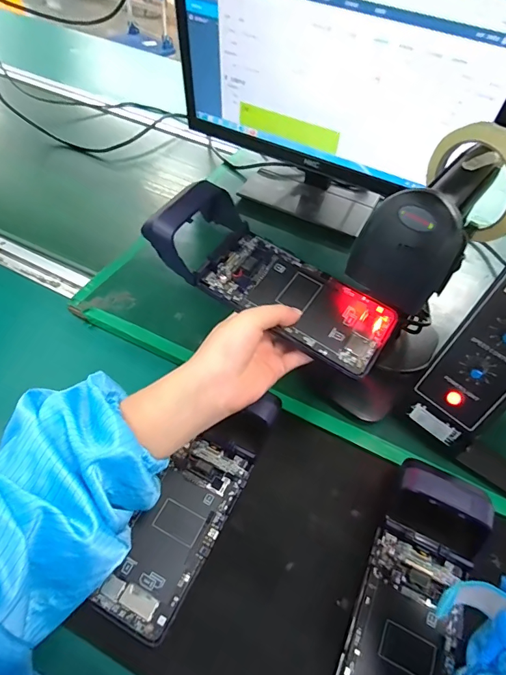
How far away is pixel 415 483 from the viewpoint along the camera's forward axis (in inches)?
14.45

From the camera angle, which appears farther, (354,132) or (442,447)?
(354,132)

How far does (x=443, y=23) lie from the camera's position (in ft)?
1.394

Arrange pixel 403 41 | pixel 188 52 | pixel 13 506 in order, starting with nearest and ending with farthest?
1. pixel 13 506
2. pixel 403 41
3. pixel 188 52

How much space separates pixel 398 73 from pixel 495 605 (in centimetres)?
52.4

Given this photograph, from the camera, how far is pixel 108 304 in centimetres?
51.6

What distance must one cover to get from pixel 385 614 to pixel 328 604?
0.045 m

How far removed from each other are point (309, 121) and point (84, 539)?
0.573 metres

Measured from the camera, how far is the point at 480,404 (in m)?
0.368

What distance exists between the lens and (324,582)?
353mm

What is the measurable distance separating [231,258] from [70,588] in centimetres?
28.4

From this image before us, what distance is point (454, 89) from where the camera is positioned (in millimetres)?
456

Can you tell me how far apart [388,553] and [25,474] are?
299mm

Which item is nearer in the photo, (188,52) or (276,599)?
(276,599)

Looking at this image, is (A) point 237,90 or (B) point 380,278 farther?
(A) point 237,90

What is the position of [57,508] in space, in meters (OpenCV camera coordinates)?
(-0.130, 0.114, 0.274)

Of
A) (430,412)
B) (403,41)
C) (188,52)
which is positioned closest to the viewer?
(430,412)

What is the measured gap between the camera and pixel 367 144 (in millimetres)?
557

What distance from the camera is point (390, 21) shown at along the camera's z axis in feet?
1.465

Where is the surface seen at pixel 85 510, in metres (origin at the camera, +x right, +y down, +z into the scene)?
(-0.113, 0.116, 0.278)

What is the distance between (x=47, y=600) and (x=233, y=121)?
2.083 feet

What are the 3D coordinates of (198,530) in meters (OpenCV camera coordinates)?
(-0.047, 0.168, 0.359)

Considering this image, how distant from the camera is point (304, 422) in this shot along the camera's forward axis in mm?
432
